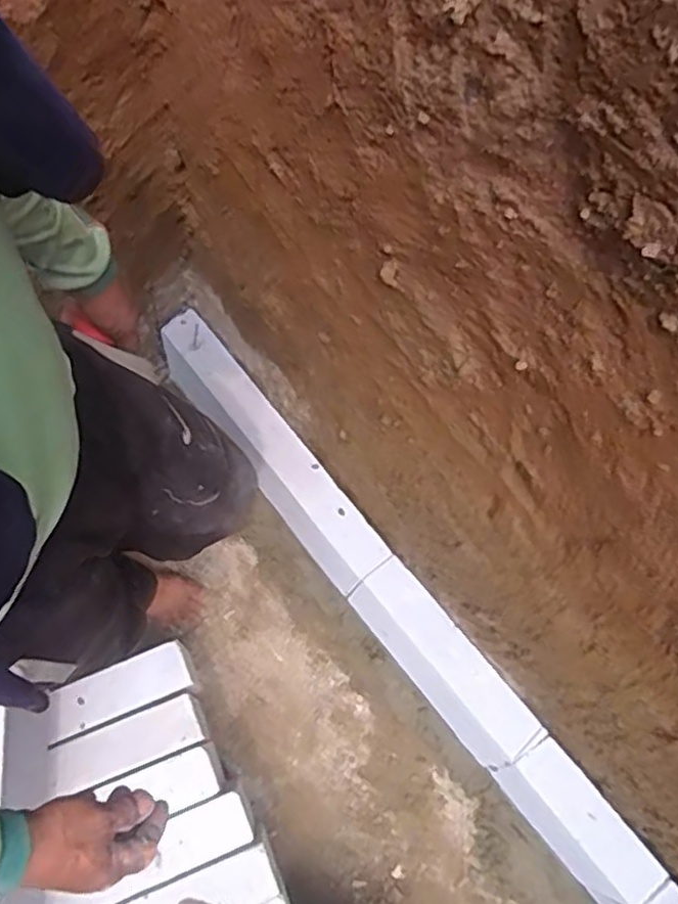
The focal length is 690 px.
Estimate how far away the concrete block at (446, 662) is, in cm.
120.2
